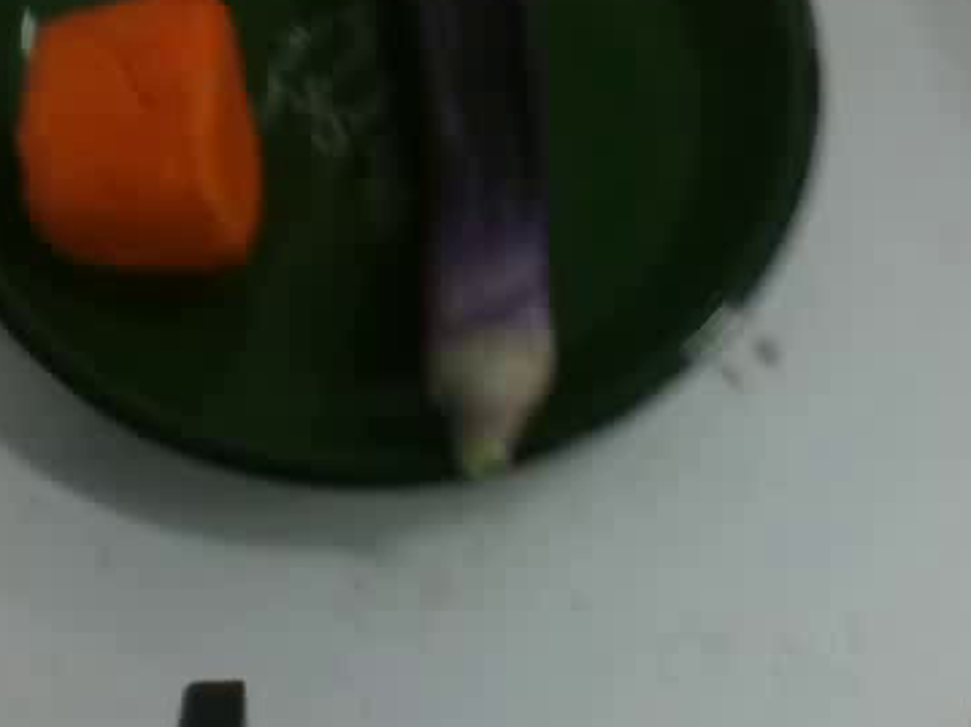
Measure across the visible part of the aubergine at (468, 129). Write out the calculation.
Physical size: about 2.7 cm
Opposite edges: (423, 134), (538, 123)
Apparent size = sqrt((538 - 423)^2 + (134 - 123)^2) = 116 px
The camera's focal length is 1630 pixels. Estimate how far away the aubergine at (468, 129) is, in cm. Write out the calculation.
Depth = focal length * physical size / apparent size = 1630 * 2.7 / 116 = 37.9 cm
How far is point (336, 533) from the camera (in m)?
0.391
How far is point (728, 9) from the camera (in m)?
0.417
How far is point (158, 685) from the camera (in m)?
0.379
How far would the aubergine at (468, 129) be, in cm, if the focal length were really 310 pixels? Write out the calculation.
Depth = focal length * physical size / apparent size = 310 * 2.7 / 116 = 7.2 cm
